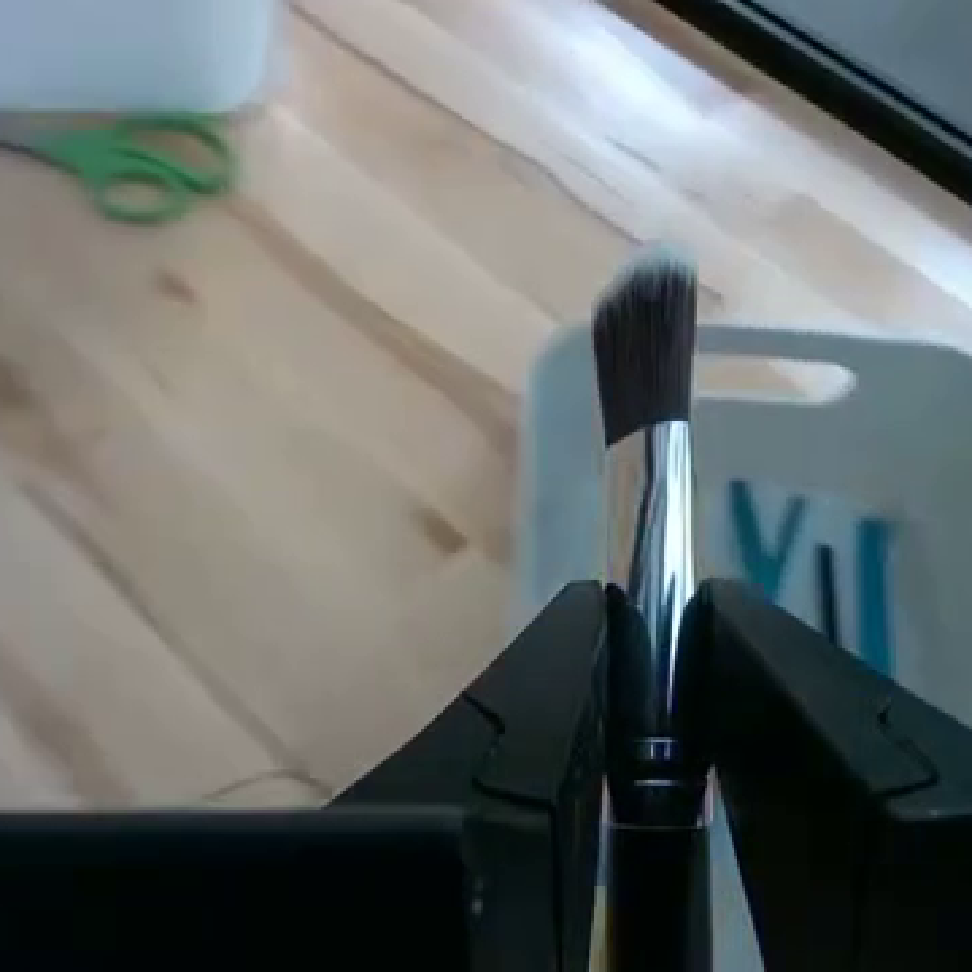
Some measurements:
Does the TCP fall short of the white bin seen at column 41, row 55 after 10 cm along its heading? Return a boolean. true
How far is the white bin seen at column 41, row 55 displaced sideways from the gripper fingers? left: 21.6 cm
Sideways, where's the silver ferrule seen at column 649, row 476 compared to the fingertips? left: 0.3 cm
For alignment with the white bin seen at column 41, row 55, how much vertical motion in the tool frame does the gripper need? up: 9.3 cm
